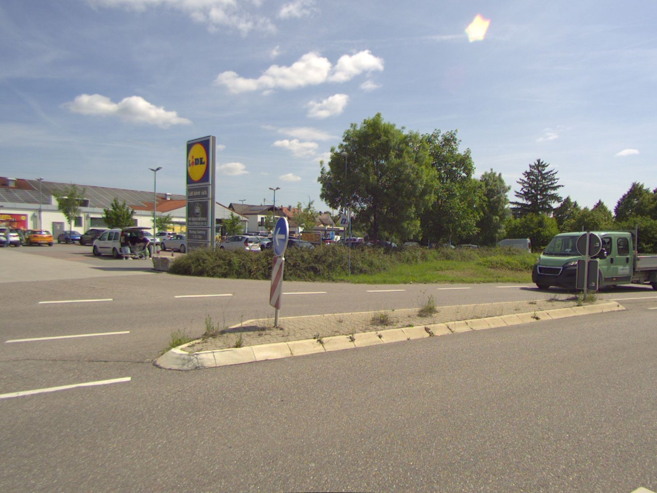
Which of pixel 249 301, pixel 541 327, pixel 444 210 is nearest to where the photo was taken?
pixel 541 327

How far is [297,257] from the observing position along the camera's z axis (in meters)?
16.8

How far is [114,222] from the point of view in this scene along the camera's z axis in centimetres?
2878

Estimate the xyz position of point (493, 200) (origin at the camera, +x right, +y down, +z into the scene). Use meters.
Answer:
(15.15, -4.08, 36.93)

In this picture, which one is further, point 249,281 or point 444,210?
point 444,210

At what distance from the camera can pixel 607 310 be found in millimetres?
9135

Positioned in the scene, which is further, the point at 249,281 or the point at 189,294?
the point at 249,281

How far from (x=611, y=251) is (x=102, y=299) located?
52.0 ft

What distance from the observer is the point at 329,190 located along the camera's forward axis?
76.4ft

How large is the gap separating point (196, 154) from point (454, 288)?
1278 cm

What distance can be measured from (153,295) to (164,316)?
101 inches

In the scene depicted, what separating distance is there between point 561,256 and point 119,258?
863 inches

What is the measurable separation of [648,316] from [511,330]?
3.96 m

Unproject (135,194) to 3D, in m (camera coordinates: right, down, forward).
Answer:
(-35.08, -9.15, 74.00)

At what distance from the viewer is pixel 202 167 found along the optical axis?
18.7 m

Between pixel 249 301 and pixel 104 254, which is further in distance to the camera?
pixel 104 254

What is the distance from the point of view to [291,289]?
12.3 metres

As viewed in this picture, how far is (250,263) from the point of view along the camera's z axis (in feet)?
54.1

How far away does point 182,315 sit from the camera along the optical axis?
772 cm

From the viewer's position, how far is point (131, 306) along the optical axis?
28.7 ft

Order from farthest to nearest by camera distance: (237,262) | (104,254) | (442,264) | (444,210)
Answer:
1. (444,210)
2. (104,254)
3. (442,264)
4. (237,262)

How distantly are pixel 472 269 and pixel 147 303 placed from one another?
17.0 metres

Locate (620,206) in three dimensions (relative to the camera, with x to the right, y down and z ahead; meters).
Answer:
(36.48, -4.82, 50.21)
